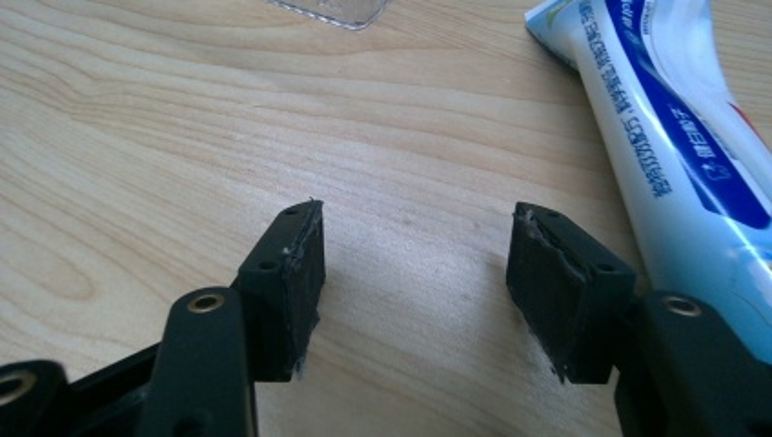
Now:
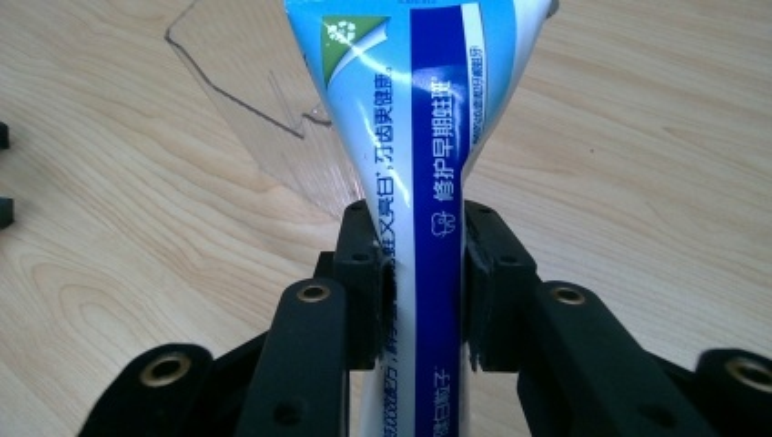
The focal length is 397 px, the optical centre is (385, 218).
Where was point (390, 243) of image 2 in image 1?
moved
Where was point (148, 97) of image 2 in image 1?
out of view
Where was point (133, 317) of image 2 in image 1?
out of view
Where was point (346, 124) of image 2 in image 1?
moved
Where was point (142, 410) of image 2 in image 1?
on the gripper
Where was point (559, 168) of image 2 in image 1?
out of view
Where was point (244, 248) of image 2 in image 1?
[167, 63]
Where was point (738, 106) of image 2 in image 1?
out of view
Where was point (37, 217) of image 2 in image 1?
out of view
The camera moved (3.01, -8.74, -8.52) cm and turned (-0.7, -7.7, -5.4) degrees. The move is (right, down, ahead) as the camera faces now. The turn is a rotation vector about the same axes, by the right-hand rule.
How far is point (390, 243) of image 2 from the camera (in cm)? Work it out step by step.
In image 1: it moved, so can't triangulate
Depth by eye ≈ 8.2 cm
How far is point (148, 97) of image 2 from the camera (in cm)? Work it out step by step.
In image 1: out of view, so can't triangulate
Depth by eye ≈ 32.0 cm
